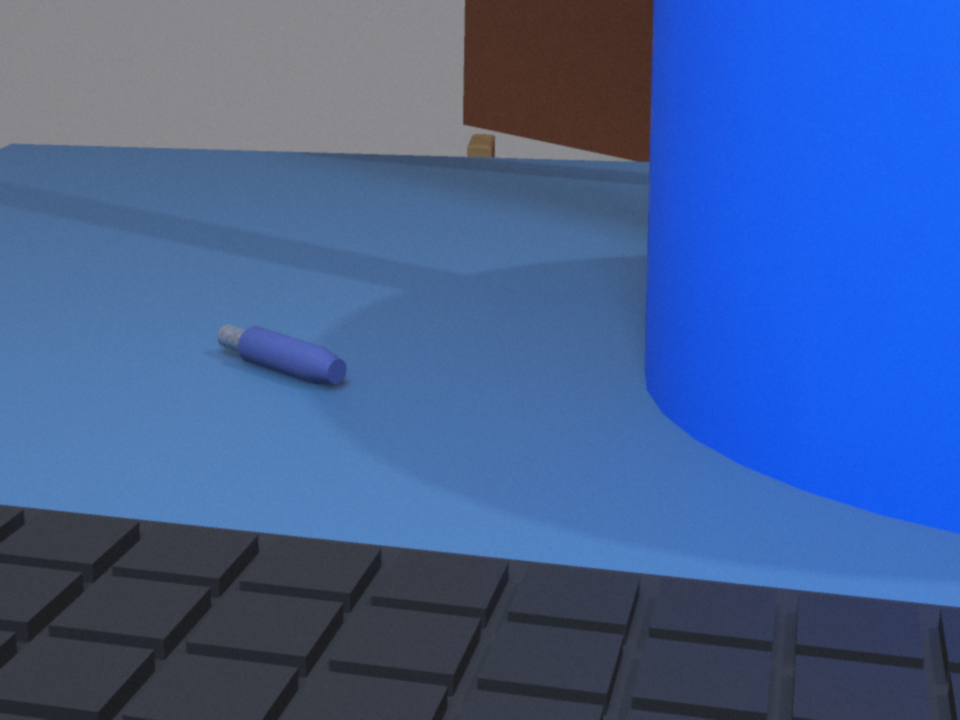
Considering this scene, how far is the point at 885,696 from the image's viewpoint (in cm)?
18.8

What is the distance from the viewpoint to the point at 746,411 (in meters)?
0.308

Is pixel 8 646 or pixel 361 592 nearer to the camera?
pixel 8 646

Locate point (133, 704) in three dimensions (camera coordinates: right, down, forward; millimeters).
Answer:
(-41, 40, 183)

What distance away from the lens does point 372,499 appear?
0.291 m

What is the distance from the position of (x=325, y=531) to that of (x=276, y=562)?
5.4cm

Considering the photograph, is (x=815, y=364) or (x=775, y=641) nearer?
(x=775, y=641)

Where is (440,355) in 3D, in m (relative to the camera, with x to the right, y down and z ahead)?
(-0.010, -0.001, 0.382)

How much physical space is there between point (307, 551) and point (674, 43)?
14.7 cm

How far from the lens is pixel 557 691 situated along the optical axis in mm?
189

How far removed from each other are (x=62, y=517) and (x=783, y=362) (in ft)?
0.454

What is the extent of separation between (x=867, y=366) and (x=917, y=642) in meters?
0.090

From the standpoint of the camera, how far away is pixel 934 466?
0.280 m

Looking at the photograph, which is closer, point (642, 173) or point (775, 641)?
point (775, 641)

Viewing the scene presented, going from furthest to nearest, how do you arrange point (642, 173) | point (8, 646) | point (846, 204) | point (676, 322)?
point (642, 173) > point (676, 322) > point (846, 204) > point (8, 646)

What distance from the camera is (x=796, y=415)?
0.976ft

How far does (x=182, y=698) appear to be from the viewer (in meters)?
0.184

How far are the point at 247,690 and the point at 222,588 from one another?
0.111ft

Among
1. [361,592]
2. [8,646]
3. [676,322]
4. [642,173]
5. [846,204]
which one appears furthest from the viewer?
[642,173]

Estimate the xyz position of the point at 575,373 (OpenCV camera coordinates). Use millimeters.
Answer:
(23, 3, 370)

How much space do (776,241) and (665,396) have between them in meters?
0.058

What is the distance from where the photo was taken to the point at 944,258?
269 mm

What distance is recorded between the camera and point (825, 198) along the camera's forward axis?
0.282m
